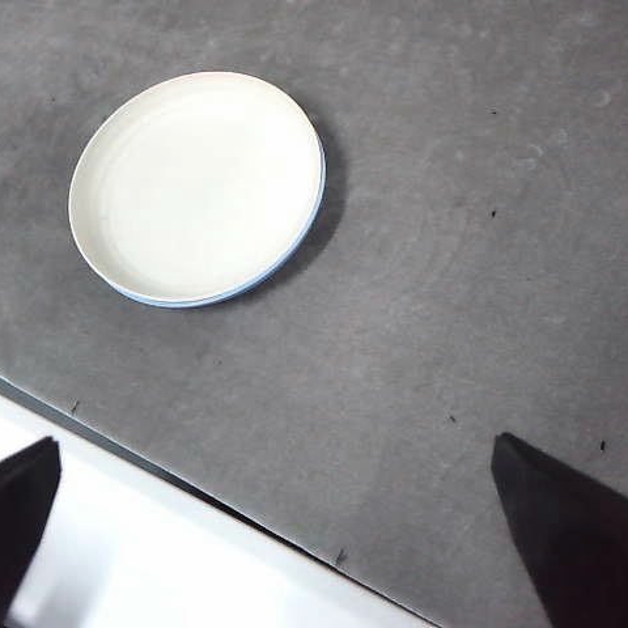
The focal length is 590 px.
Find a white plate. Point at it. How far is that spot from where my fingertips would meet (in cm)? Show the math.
Where the fingertips would meet: pixel (280, 453), depth ≈ 12.3 cm
White plate: pixel (196, 186), depth ≈ 47.8 cm
Ahead = object depth - fingertip depth = 47.8 - 12.3 = 35.5 cm
Right of the fingertips ≈ -6.5 cm
Down from the fingertips ≈ -13.2 cm
Distance = √(ahead² + right² + down²) = √(35.5² + (-6.5)² + (-13.2)²) = 38.4 cm
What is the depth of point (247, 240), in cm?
44.3
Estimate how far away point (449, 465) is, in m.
0.35
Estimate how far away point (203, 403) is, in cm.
41.0
